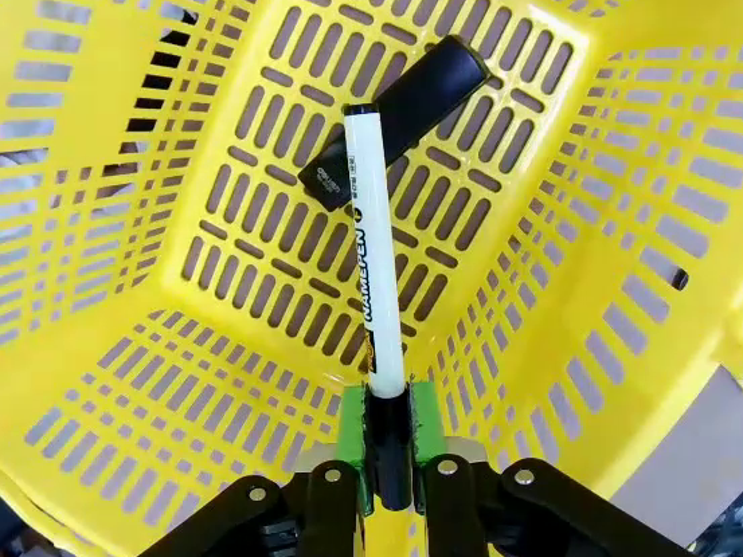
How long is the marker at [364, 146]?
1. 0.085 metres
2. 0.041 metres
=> 1. 0.085 metres
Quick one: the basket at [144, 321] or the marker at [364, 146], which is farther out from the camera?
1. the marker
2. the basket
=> 2. the basket
